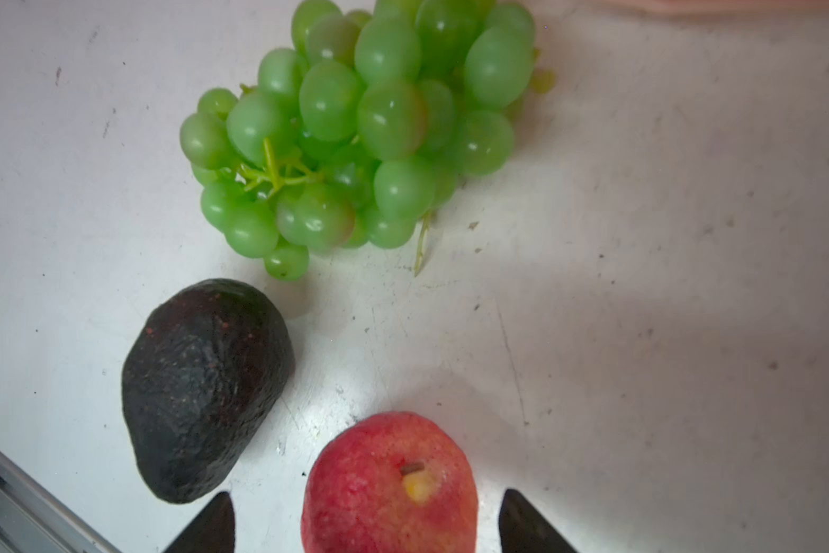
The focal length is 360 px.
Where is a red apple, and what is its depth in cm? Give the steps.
Position in the image: (389, 497)
Opposite edges: (302, 510), (477, 518)
Size in the image = √((477 - 302)² + (518 - 510)²) = 175 px
Real size ≈ 5.5 cm
Depth = focal length × real size / size in the image = 360 × 5.5 / 175 = 11.3 cm
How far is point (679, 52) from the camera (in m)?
0.120
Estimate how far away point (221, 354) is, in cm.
12.3
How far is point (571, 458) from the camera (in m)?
0.132
